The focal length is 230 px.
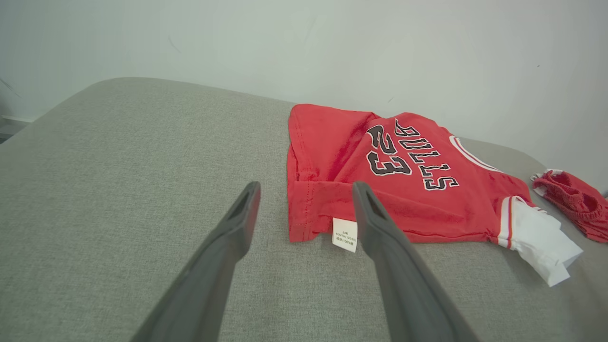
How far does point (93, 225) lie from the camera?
7.81 inches

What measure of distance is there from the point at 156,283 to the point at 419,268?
0.201 meters

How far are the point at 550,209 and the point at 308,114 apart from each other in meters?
0.454

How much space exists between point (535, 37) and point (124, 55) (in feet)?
3.468

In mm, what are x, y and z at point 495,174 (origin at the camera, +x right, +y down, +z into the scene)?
(321, 15, 378)

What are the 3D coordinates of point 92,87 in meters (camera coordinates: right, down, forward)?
(-0.372, -0.138, 0.396)

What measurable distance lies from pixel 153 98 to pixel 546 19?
0.924m

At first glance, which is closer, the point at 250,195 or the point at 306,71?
the point at 250,195

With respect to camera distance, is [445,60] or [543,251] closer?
[543,251]

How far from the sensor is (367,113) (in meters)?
0.412

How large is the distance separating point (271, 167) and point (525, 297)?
12.98 inches

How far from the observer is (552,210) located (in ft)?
1.264

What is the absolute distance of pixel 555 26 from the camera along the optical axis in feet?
1.842

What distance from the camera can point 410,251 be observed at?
2.71 inches

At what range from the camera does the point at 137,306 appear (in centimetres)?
17.0

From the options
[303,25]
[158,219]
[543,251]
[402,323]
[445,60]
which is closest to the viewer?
[402,323]

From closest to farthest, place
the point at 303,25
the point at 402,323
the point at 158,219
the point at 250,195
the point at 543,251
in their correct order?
the point at 402,323, the point at 250,195, the point at 158,219, the point at 543,251, the point at 303,25

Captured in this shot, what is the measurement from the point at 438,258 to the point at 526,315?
0.361 feet

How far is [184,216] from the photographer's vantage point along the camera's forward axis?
22.2cm

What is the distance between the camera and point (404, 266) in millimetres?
65

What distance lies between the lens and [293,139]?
13.40 inches

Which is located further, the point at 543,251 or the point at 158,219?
the point at 543,251

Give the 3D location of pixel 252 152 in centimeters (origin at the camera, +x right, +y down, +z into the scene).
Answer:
(-6.6, -1.7, 30.7)
